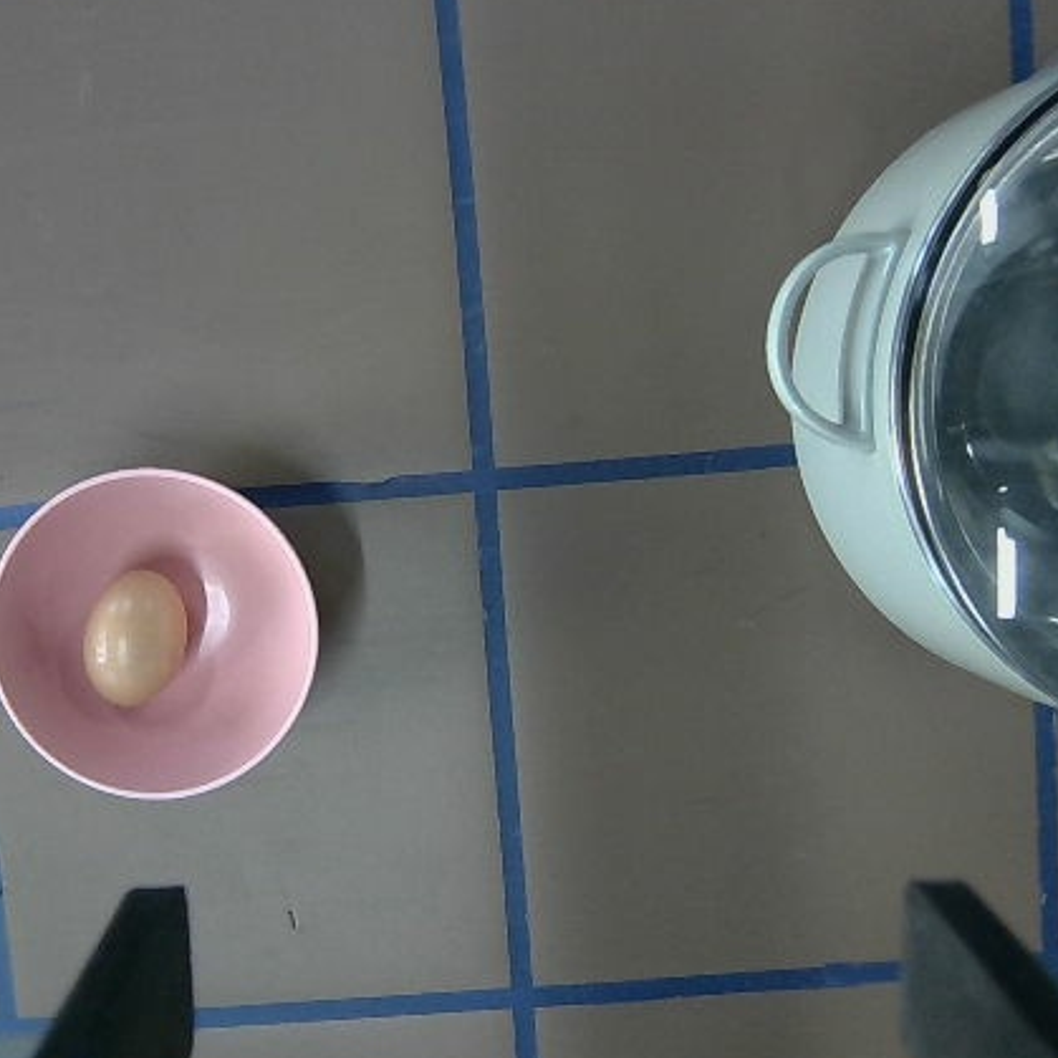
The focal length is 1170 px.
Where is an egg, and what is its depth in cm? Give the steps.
Location: (135, 637)
Edges: (89, 684), (181, 592)
Size in the image = √((181 − 89)² + (684 − 592)²) = 130 px
True size ≈ 5.4 cm
Depth = focal length × true size ÷ size in the image = 1170 × 5.4 ÷ 130 = 48.6 cm
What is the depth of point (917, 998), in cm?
14.2
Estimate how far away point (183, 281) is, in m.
0.514
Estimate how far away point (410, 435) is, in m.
0.516
